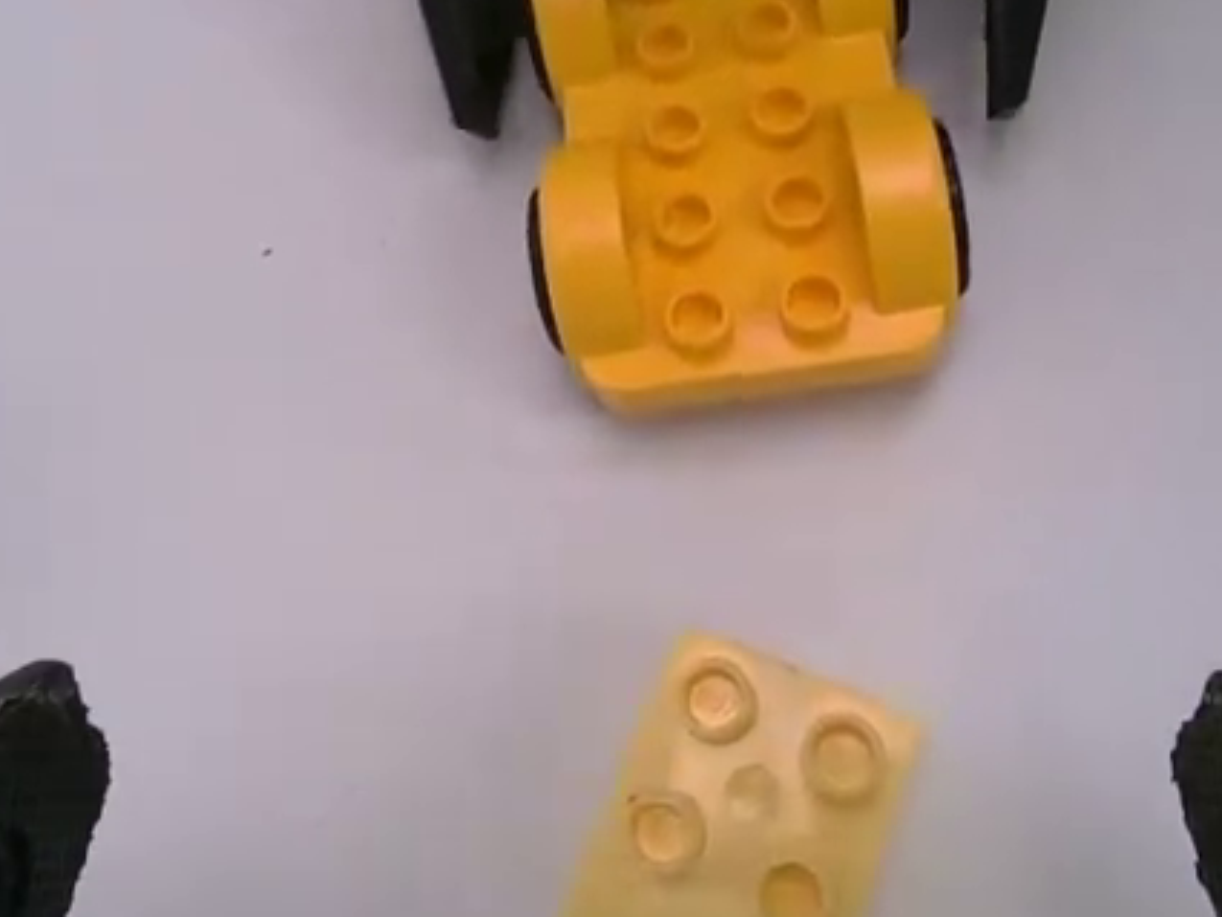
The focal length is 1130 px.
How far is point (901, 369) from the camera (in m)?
0.16
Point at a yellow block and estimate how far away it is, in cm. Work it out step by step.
Location: (728, 872)
Edges: (609, 811), (870, 892)
Size in pixels = sqrt((870 - 609)^2 + (892 - 811)^2) = 273 px
True size: about 3.1 cm
Distance from the camera = focal length * true size / size in pixels = 1130 * 3.1 / 273 = 12.8 cm
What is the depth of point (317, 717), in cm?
16.5
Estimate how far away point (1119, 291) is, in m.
0.17
